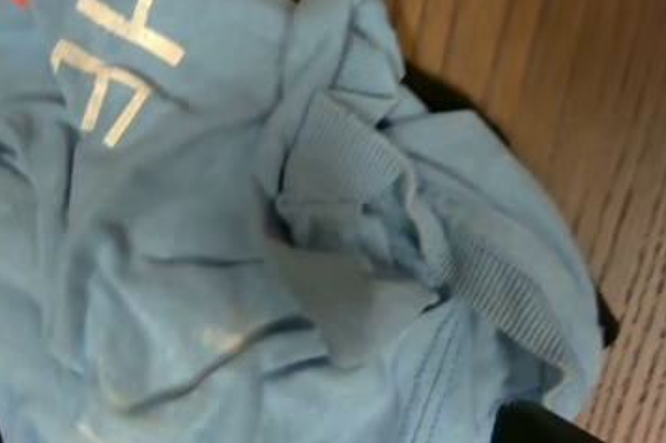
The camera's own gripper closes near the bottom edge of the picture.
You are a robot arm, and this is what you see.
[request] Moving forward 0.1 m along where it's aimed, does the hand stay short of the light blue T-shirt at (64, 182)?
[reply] no
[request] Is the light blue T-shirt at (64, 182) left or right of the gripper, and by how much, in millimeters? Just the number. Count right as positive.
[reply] -49
